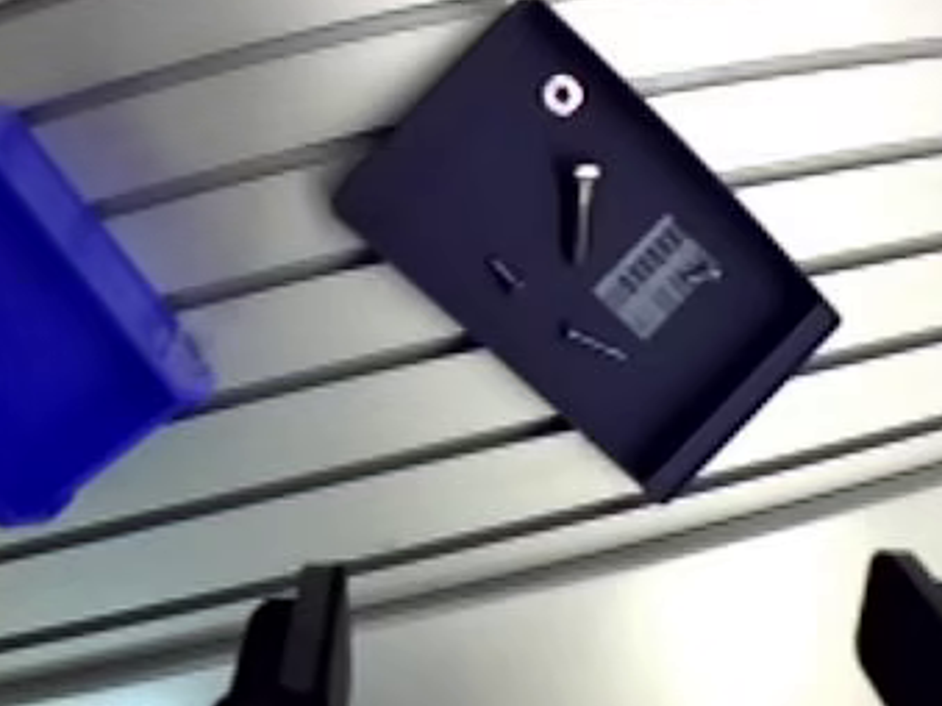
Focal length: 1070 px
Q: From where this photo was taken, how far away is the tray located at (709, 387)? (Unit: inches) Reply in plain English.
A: Looking through the camera, the tray located at (709, 387) is about 19.7 inches away.
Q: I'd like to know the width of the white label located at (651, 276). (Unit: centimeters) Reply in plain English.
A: A grasp on the white label located at (651, 276) requires a jaw opening of about 5.1 centimeters.
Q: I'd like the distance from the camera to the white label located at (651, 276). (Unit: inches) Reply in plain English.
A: The estimated depth of the white label located at (651, 276) from the camera is 18.9 inches.
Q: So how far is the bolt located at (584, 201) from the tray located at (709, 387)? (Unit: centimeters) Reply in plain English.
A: The direct distance between the bolt located at (584, 201) and the tray located at (709, 387) works out to 11.4 centimeters.
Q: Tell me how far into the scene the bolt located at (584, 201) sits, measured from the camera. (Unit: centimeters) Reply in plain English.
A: The estimated depth of the bolt located at (584, 201) from the camera is 45.2 centimeters.
